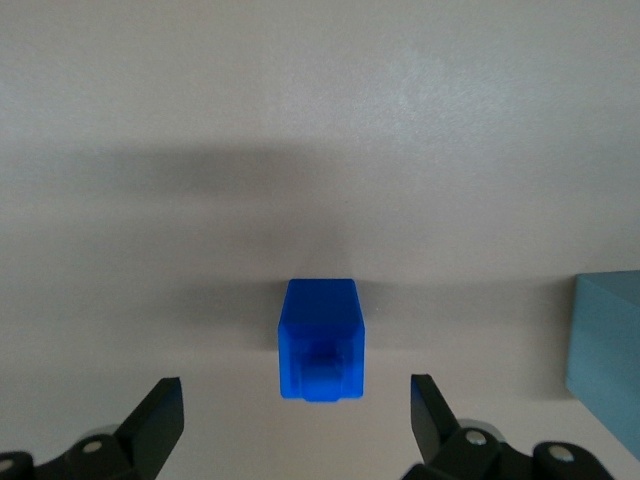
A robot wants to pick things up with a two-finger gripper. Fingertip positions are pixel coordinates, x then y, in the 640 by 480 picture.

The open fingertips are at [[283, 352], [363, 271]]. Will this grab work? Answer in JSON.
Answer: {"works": false, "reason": "finger_hits_object"}

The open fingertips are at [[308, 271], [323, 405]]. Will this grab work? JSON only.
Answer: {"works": true}

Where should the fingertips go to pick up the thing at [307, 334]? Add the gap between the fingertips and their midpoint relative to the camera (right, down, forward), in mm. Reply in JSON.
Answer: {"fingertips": [[263, 344], [380, 344]], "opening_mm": 68, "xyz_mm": [-1, 60, 222]}

